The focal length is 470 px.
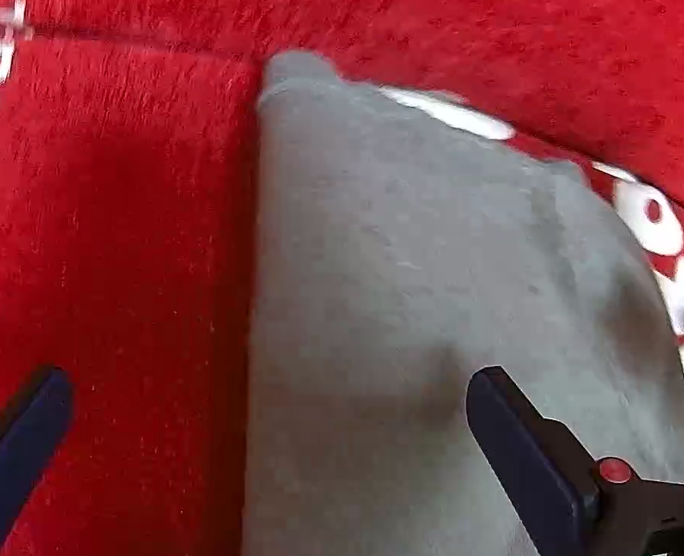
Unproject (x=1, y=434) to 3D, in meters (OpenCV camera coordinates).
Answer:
(-0.065, 0.033, 0.072)

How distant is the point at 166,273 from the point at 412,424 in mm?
105

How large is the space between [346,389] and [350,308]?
0.083 feet

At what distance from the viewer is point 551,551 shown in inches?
2.88

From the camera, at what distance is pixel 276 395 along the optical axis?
131 mm

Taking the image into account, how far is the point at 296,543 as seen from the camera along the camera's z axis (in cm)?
10.9

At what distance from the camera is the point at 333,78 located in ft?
0.65

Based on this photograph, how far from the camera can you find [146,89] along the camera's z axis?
194 millimetres

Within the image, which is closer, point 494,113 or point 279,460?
point 279,460

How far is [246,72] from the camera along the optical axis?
0.21 meters

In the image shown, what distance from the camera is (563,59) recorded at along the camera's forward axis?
193 millimetres

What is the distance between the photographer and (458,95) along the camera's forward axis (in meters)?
0.23

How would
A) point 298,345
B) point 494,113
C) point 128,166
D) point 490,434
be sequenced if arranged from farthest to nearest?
1. point 494,113
2. point 128,166
3. point 298,345
4. point 490,434

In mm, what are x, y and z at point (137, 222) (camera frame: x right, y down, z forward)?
(-80, -21, 172)

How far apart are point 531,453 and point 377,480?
0.05m

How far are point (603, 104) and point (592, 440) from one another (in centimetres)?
17.5

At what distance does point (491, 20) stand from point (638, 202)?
0.662 ft

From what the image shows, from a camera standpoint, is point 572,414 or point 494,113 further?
point 494,113

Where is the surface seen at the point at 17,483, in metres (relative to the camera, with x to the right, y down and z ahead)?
(-0.064, 0.045, 0.074)

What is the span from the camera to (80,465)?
133 millimetres

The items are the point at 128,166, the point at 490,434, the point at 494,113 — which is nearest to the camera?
the point at 490,434

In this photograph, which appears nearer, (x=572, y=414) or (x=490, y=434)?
(x=490, y=434)

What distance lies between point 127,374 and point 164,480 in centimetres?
4.0
